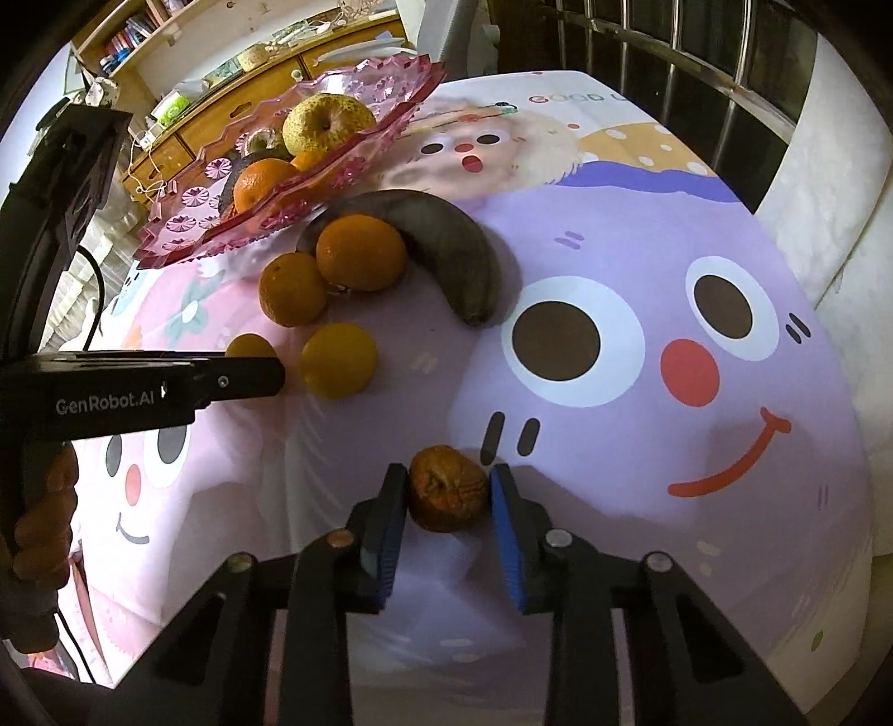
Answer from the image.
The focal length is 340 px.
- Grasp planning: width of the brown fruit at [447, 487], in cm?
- Approximately 2.7 centimetres.
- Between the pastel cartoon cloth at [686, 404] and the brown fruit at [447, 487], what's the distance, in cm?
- Straight line: 10.9 centimetres.
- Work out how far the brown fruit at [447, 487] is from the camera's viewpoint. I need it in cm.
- 10.9 centimetres from the camera.
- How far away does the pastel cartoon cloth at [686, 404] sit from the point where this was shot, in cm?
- 12.4 centimetres, roughly.
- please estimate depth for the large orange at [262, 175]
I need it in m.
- It's about 0.150 metres away.
